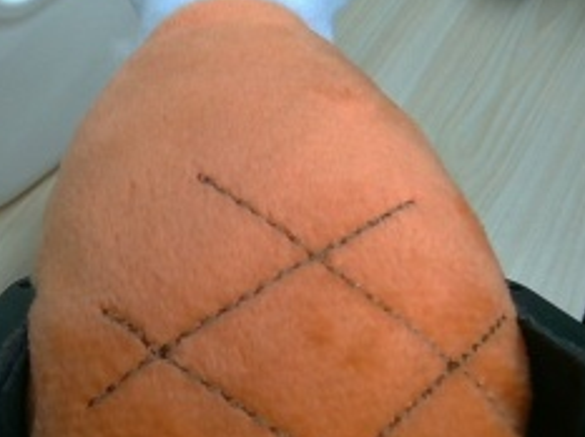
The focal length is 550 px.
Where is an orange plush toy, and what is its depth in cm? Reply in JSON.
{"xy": [282, 362], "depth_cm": 6.1}
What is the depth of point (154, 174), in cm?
6.9
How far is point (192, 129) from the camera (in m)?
0.07
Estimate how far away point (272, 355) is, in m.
0.06
